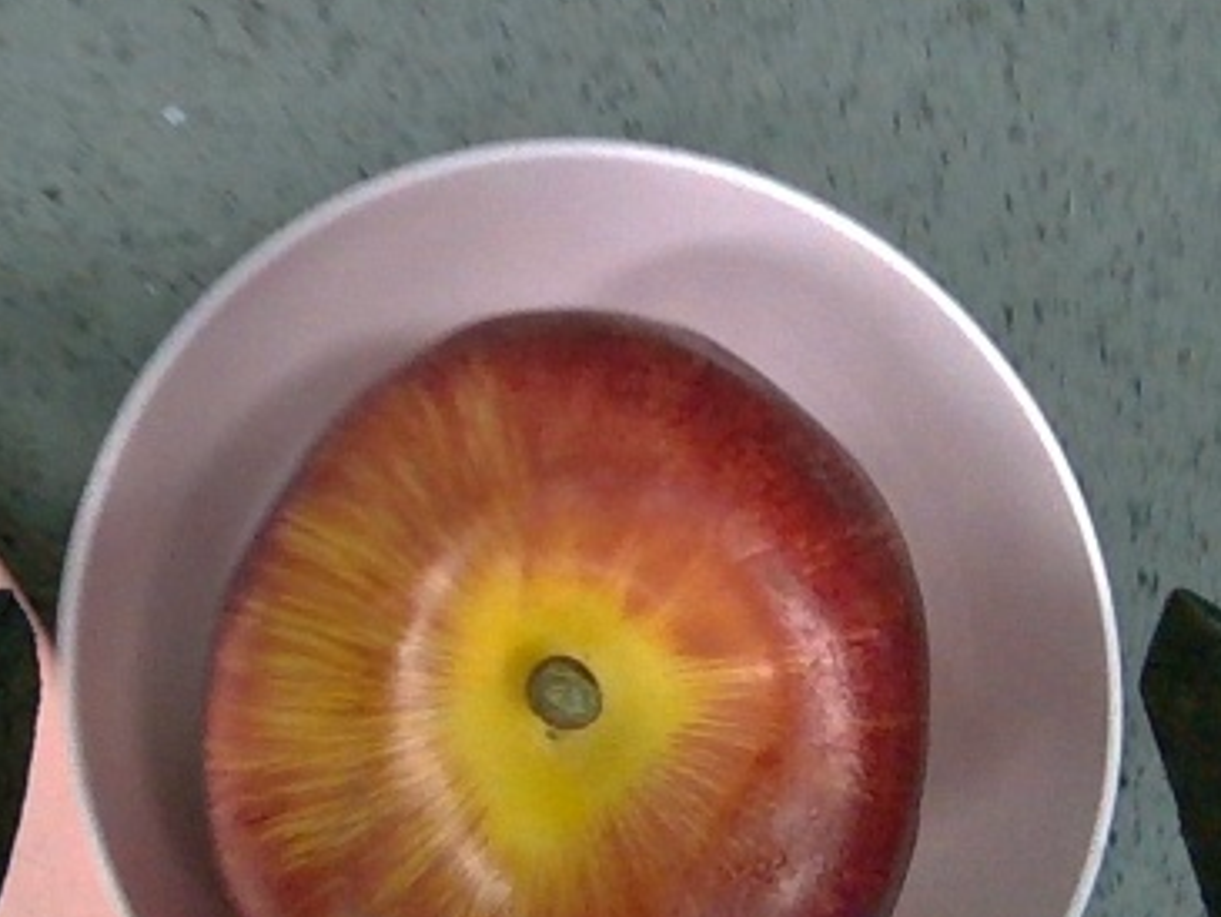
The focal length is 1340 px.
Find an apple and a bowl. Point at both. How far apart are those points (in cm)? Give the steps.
Apple: at (563, 697), depth ~ 12.1 cm
Bowl: at (955, 480), depth ~ 16.1 cm
Gap in the image plane ~ 5.4 cm
Depth gap = 16.1 - 12.1 = 4.0 cm
Distance = sqrt(gap in the image plane**2 + depth gap**2) = sqrt(5.4**2 + 4.0**2) = 6.7 cm
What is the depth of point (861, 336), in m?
0.162
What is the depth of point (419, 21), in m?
0.222
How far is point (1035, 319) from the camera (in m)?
0.210
